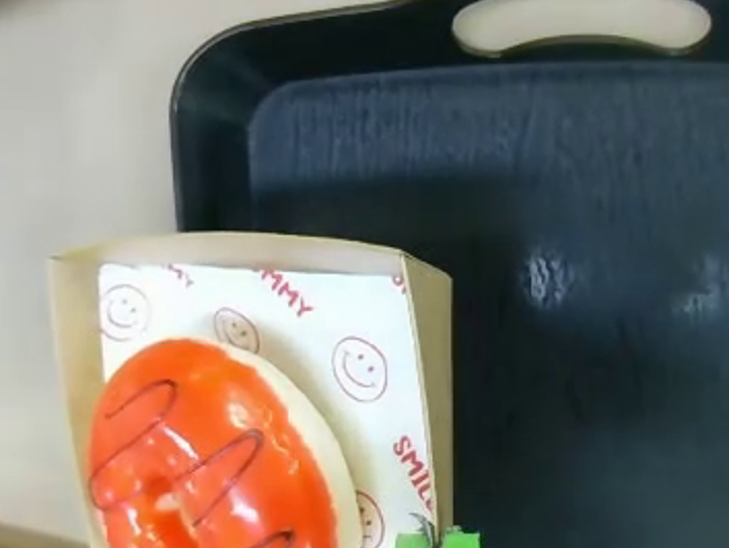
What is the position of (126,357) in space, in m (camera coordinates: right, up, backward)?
(-0.069, -0.023, -0.207)

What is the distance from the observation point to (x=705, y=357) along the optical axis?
24.1cm

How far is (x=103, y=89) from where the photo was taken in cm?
30.4

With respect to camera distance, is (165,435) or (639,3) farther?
(639,3)

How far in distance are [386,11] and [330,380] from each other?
0.130 metres

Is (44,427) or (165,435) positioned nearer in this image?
(165,435)

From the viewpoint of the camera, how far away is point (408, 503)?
16.7cm

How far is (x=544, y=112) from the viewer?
0.818 ft

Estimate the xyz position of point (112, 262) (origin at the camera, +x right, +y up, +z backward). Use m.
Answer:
(-0.071, 0.005, -0.204)

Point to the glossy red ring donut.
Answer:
(266, 462)

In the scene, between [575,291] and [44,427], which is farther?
[44,427]

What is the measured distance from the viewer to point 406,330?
0.539 ft

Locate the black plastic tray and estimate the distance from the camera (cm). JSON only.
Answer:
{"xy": [686, 340], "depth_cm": 24.3}

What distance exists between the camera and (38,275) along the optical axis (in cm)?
32.7

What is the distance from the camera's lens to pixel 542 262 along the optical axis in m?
0.255

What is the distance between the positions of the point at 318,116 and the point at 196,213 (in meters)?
0.057

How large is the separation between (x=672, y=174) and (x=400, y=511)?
0.492ft

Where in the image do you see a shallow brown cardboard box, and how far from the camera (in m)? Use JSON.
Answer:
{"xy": [279, 305], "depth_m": 0.178}

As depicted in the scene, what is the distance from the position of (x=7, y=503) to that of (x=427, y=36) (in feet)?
1.022

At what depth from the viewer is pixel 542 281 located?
0.256 meters
